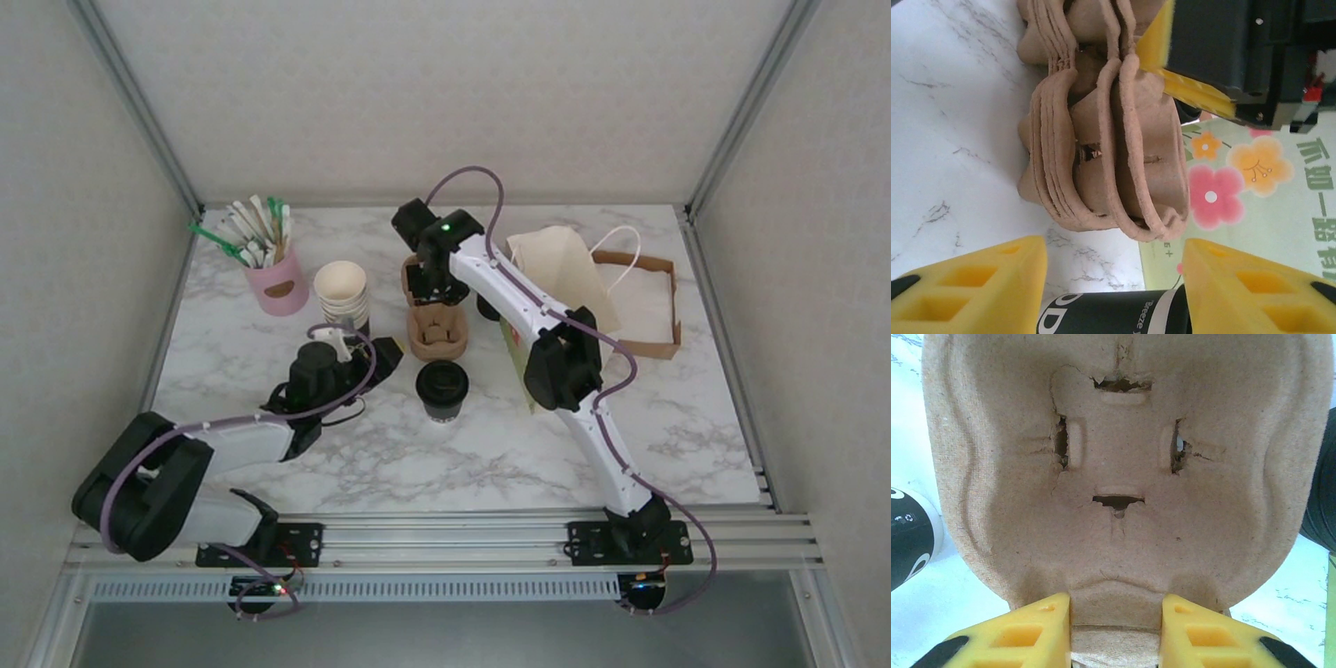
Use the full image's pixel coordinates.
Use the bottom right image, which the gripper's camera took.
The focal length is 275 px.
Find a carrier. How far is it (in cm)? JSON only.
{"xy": [1121, 473], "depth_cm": 12.9}
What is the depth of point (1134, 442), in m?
0.127
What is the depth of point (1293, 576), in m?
0.182
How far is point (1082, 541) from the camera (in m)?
0.099
